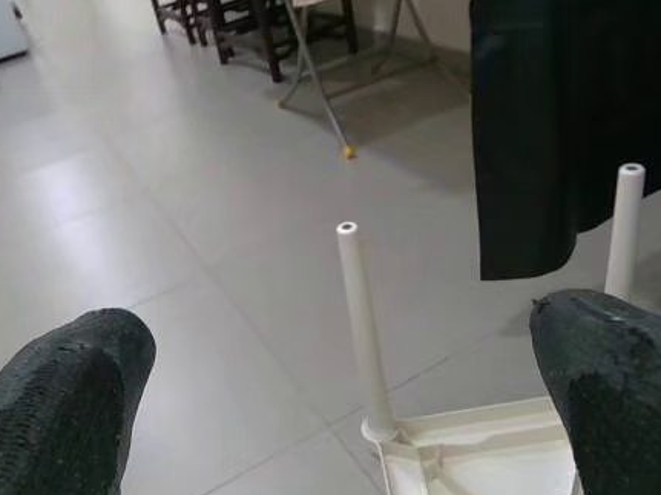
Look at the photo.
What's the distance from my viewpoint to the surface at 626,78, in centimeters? 86.8 cm
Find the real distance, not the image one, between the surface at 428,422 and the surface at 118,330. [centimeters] 89.8 cm
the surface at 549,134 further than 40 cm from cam Yes
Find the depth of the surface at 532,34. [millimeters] 782 mm
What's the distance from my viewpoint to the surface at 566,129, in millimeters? 845 mm
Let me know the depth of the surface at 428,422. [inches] 36.7 in
